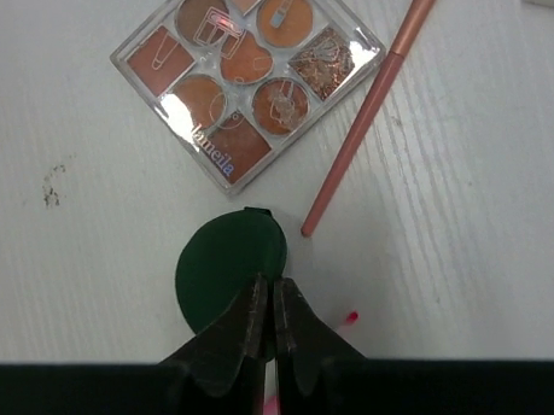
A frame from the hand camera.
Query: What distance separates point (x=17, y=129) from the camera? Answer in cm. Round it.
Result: Somewhere near 18 centimetres.
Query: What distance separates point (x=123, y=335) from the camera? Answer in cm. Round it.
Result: Somewhere near 17 centimetres.
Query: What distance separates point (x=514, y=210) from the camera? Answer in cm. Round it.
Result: Somewhere near 15 centimetres.
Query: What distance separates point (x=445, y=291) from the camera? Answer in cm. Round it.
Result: Somewhere near 16 centimetres.
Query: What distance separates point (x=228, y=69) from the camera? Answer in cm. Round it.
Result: Somewhere near 16 centimetres.
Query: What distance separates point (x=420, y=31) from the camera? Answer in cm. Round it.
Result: Somewhere near 16 centimetres.
